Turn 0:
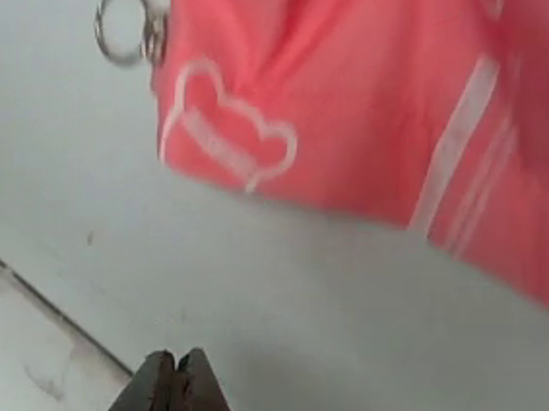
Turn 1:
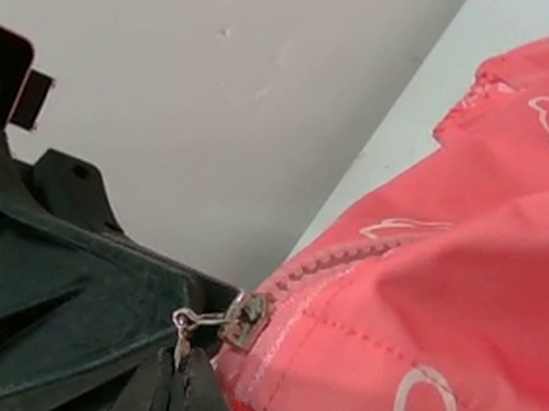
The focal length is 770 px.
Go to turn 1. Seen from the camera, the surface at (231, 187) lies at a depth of 787 millimeters.
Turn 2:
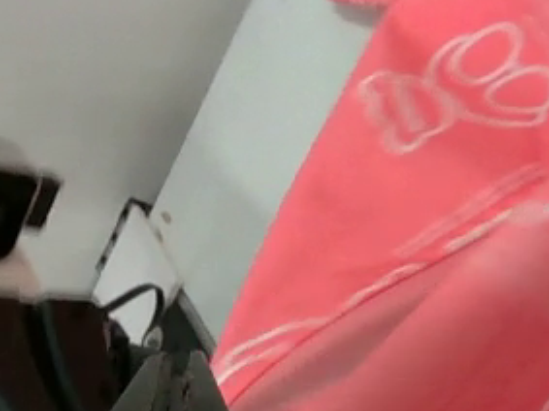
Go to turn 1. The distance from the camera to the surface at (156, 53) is 737 millimeters.
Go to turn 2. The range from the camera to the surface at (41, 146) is 761 millimeters.
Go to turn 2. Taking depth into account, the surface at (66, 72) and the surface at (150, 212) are 162 millimeters apart.
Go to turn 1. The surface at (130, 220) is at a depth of 769 millimeters.
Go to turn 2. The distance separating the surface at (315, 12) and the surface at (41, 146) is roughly 320 millimeters.
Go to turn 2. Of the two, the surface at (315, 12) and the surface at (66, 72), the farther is the surface at (66, 72).
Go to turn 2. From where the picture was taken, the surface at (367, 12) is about 532 millimeters away.
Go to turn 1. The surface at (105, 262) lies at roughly 177 millimeters from the camera.
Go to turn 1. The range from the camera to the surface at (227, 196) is 788 millimeters.
